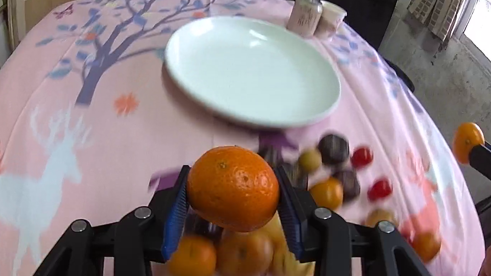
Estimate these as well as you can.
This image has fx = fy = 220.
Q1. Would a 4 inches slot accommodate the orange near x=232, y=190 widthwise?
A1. yes

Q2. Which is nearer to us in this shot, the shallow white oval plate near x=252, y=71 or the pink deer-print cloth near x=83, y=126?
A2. the pink deer-print cloth

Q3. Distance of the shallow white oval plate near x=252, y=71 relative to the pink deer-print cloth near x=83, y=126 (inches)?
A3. about 9 inches

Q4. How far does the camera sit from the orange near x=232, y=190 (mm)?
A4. about 86 millimetres

